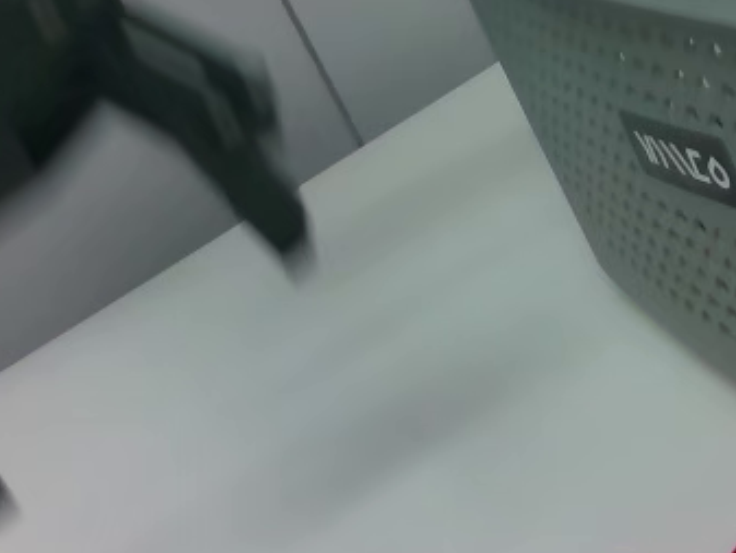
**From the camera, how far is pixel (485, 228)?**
It's roughly 60.4 centimetres from the lens.

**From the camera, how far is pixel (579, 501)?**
It's roughly 42.1 centimetres from the lens.

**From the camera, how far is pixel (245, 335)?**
It's roughly 63.3 centimetres from the lens.

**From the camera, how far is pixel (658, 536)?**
It's roughly 39.2 centimetres from the lens.

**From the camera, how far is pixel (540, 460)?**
It's roughly 44.8 centimetres from the lens.

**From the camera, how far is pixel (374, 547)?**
It's roughly 45.3 centimetres from the lens.

